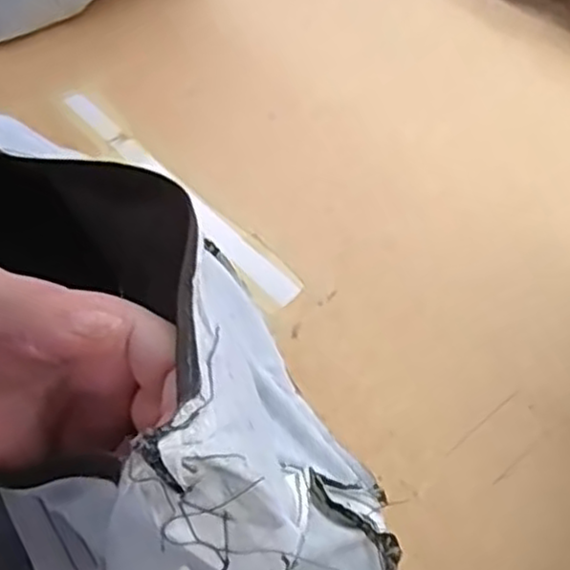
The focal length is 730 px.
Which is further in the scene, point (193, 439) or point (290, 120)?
point (290, 120)

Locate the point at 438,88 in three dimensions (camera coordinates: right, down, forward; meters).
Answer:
(0.138, -0.172, 0.659)

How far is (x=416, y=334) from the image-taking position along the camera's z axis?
1.631ft

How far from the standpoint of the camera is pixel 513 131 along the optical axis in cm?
63.3

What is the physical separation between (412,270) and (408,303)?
0.031m

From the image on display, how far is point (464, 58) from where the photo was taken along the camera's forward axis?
27.05 inches

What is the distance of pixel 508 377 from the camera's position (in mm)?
472

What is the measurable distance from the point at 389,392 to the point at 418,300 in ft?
0.260

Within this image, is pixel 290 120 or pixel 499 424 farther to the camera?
pixel 290 120

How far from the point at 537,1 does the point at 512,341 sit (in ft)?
1.389

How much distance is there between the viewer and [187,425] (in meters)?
0.212

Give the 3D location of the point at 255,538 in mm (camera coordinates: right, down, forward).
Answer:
(-9, 78, 216)

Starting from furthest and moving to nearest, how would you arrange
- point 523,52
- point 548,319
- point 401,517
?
point 523,52
point 548,319
point 401,517

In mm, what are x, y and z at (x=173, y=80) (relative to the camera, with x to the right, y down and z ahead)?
(-97, -179, 676)

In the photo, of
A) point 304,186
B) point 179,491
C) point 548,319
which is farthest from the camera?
point 304,186

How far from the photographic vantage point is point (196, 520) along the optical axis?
20.6cm

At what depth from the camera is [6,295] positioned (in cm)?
21.7

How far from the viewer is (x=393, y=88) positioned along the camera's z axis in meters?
0.658

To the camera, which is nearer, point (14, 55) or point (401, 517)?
point (401, 517)

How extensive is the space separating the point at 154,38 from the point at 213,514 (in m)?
0.609

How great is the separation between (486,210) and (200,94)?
26.9 centimetres

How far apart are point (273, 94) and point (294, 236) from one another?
16.4 centimetres

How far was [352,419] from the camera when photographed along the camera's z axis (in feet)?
1.501
